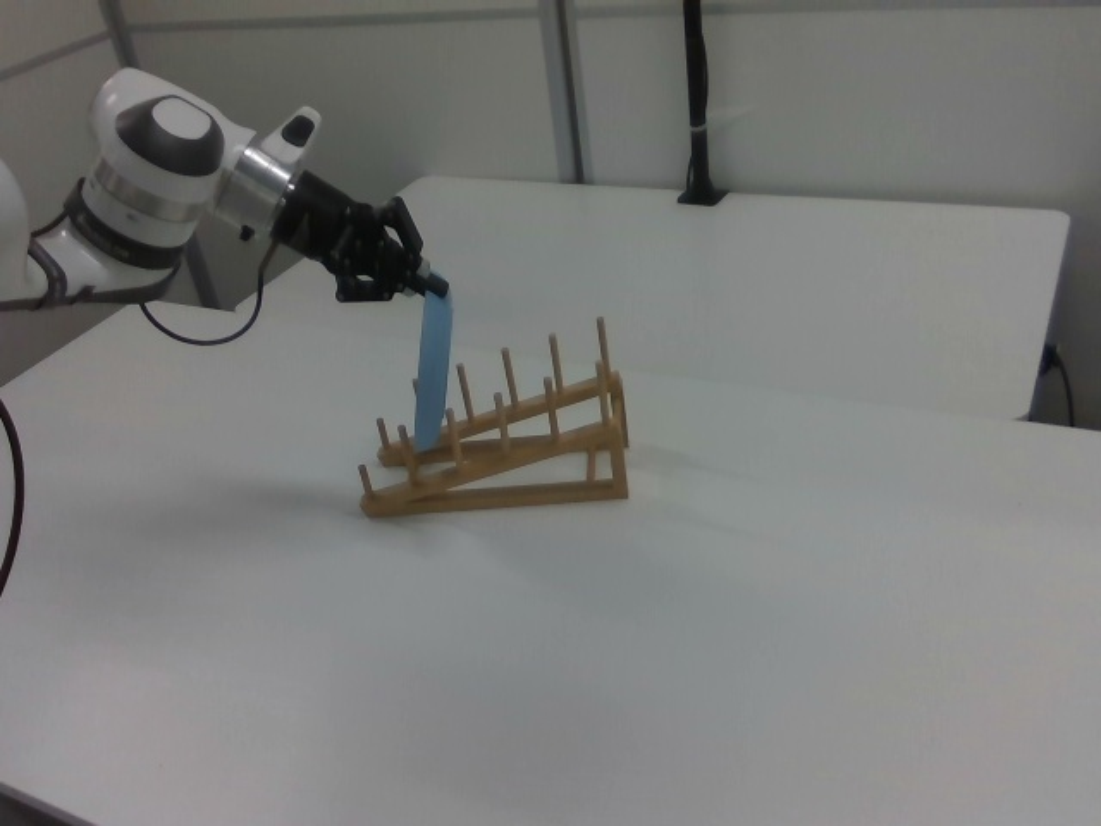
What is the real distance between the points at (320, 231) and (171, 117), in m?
0.17
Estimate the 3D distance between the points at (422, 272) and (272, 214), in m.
0.15
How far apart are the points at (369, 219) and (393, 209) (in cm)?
2.8
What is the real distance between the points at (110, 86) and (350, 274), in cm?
27.4
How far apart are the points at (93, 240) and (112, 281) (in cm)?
3.8
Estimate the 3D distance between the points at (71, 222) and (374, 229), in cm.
27.1
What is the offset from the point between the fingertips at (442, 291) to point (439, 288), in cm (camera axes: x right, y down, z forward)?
-0.2, -0.2, -1.4
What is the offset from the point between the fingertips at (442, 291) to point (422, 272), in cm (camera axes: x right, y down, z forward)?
-1.9, -1.7, -2.0
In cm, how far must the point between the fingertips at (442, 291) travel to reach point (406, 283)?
3.8
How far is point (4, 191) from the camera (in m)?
0.70
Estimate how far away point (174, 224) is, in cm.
91.0
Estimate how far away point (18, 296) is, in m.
0.81
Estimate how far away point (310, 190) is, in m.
1.00
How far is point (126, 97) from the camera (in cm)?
93.0
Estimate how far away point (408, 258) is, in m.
1.05
